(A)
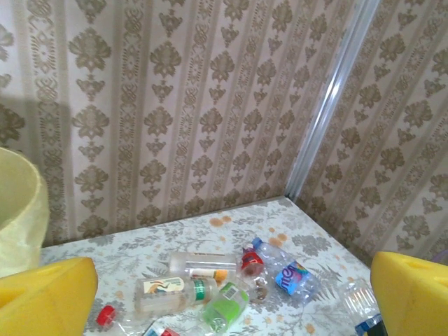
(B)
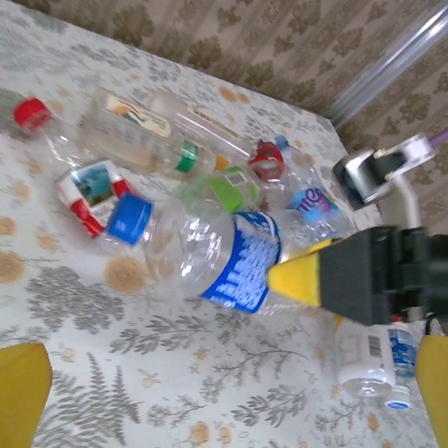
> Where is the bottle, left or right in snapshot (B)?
left
